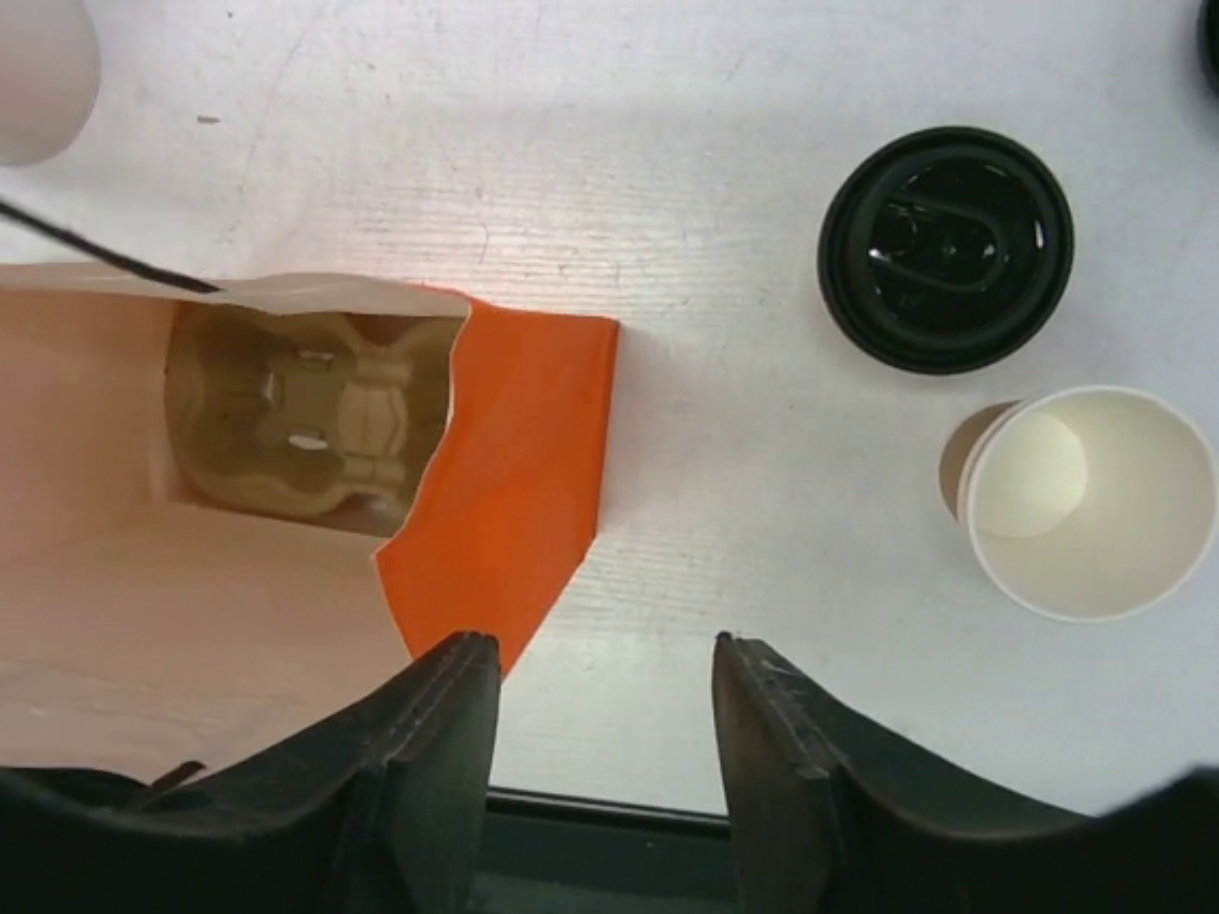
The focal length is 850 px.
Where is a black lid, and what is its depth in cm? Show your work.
Position in the image: (947, 235)
Edges: (820, 250), (1071, 250)
Span in pixels = 1071 - 820 = 251 px
True span ≈ 8.7 cm
Distance from the camera = focal length * true span / span in pixels = 850 * 8.7 / 251 = 29.5 cm
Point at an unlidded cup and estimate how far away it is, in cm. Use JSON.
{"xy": [1080, 491], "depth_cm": 38.4}
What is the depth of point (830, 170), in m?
0.394
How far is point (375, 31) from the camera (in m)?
0.410
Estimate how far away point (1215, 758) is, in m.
0.416
